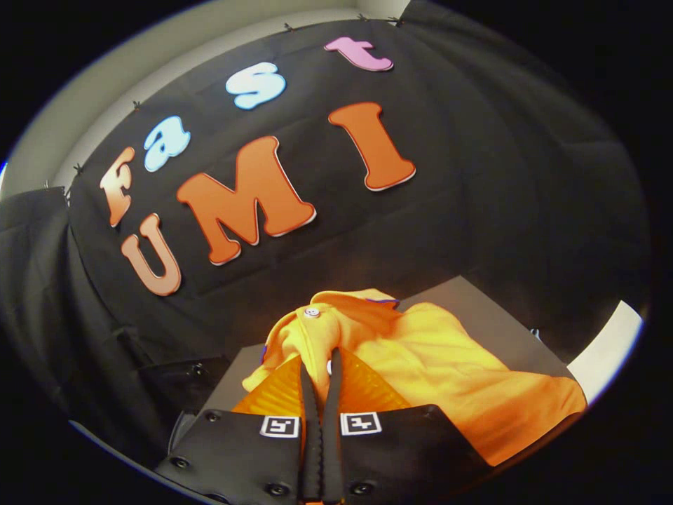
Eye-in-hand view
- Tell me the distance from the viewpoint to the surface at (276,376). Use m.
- 0.100 metres
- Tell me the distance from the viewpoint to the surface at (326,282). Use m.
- 0.626 metres
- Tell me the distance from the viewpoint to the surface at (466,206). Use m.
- 0.543 metres
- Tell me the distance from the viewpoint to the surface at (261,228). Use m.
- 0.618 metres
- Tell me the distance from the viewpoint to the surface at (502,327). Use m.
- 0.166 metres
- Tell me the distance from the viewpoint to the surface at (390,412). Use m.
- 0.064 metres
